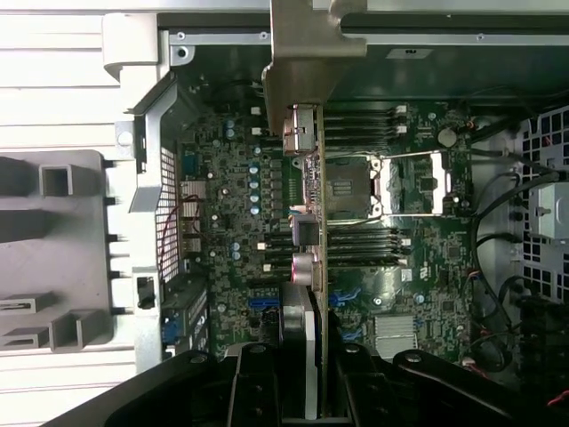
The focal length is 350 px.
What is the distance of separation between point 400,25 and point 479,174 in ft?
0.76

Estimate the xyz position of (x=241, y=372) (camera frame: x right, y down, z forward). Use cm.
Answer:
(-1.1, 4.1, 9.2)

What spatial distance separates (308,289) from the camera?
0.456 feet

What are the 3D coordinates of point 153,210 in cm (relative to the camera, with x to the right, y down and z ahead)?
(-7.9, -0.4, 21.1)

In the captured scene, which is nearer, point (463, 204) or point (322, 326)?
point (322, 326)

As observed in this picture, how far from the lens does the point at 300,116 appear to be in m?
0.12

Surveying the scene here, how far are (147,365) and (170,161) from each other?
0.555ft

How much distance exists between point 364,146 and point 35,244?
0.36 metres

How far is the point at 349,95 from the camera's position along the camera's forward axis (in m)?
0.35

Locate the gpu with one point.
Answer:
[308, 266]

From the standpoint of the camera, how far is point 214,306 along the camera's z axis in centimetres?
36.3

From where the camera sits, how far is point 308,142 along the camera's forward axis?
123 mm

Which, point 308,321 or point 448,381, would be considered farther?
point 308,321

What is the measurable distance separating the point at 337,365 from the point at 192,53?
0.635 feet

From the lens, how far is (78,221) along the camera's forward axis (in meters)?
0.37

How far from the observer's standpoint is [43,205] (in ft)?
1.19

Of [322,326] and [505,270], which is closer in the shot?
[322,326]

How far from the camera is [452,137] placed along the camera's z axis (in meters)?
0.36
